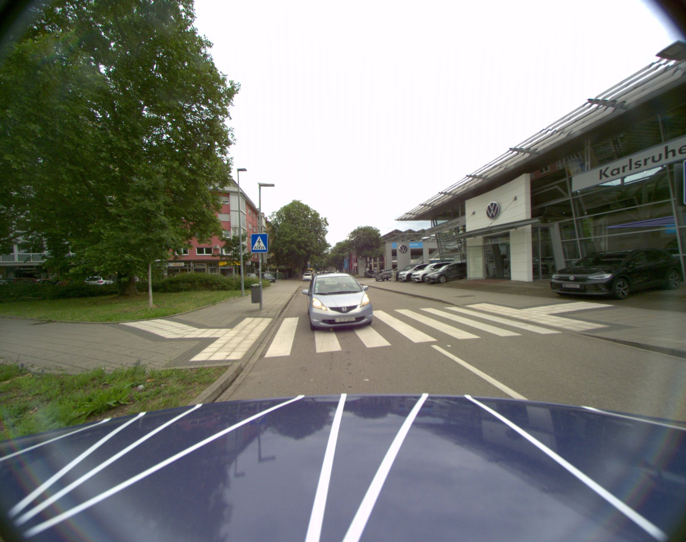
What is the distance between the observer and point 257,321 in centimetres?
844

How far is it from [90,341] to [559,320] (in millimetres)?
12553

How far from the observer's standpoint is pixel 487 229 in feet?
45.9

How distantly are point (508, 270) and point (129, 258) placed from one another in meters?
23.3

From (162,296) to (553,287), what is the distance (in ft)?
74.4

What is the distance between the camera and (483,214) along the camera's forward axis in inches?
677

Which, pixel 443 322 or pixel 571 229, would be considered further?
pixel 571 229

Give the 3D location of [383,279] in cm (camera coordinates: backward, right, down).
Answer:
(-3142, 509, 72)

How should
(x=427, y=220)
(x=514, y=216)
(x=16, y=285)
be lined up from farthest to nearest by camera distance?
1. (x=427, y=220)
2. (x=16, y=285)
3. (x=514, y=216)

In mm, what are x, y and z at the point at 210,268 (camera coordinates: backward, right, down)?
(-40348, -22445, -808)

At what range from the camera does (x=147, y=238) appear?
32.3ft

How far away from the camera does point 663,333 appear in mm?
5146

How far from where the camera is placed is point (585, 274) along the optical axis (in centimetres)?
860

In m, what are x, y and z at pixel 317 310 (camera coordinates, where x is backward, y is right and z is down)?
(-6.31, -0.69, 0.97)

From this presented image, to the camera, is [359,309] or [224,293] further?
[224,293]

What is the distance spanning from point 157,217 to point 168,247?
1589 mm

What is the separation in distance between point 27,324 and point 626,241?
4440cm

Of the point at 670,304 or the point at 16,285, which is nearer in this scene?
the point at 670,304

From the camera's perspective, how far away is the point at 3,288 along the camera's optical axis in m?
16.1

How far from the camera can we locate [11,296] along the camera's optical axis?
50.8 ft

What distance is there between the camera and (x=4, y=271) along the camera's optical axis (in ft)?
95.5

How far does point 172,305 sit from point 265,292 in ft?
29.6

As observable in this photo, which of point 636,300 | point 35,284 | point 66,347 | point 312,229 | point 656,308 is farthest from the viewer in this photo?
point 312,229
